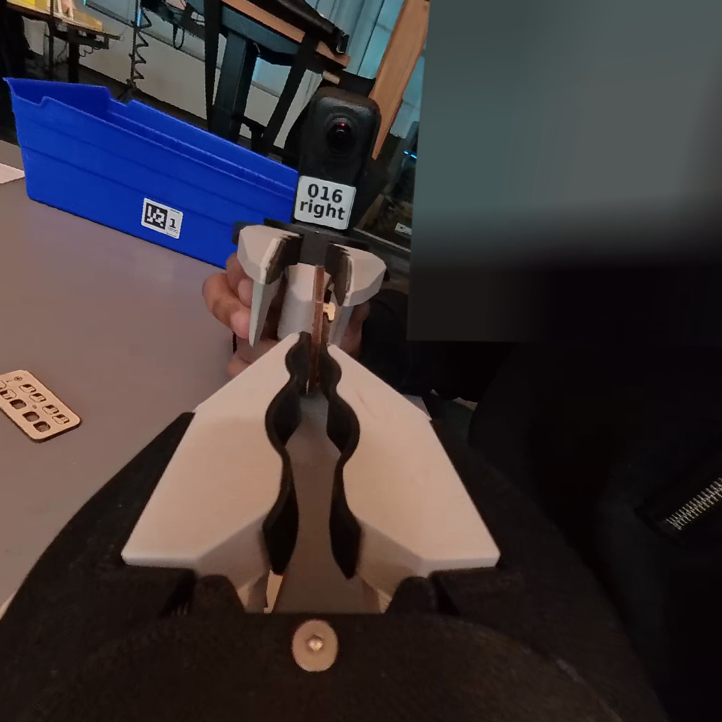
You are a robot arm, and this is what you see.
The surface at x=687, y=416 and the surface at x=342, y=420 differ in depth, and the closer of them is the surface at x=342, y=420.
From the lens, the surface at x=305, y=473 is about 0.25 metres away.
The camera's distance to the surface at x=671, y=411 comes out to 0.21 metres.
